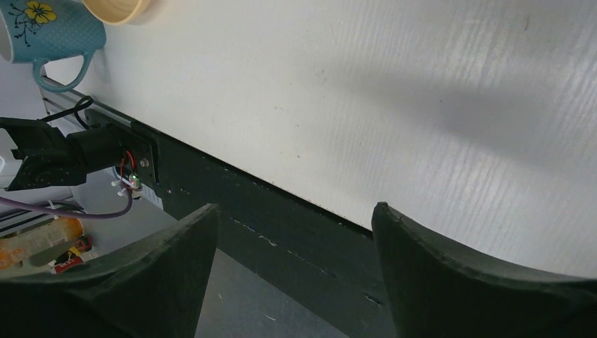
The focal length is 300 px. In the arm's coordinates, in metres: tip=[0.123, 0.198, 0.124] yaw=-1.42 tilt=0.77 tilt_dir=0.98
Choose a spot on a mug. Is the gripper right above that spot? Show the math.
Mug: at (51, 29)
Going straight down, the gripper lands at: (381, 149)
Gap right in the image ≈ -0.384 m
Gap up in the image ≈ 0.094 m
Image right, in the arm's axes = (cos(yaw), sin(yaw)) = (cos(-1.42), sin(-1.42)) = (0.150, -0.989)
Image up, in the arm's axes = (-sin(yaw), cos(yaw)) = (0.989, 0.150)
Move = gap right × image right + gap up × image up = -0.384 × (0.150, -0.989) + 0.094 × (0.989, 0.150) = (0.035, 0.394) m
Target = tip + move = (0.123, 0.198) + (0.035, 0.394) = (0.158, 0.592) m
Length of the move = √(0.035² + 0.394²) = 0.396 m
Lined up (within 0.02 m)? 0.396 ≥ 0.02, so no
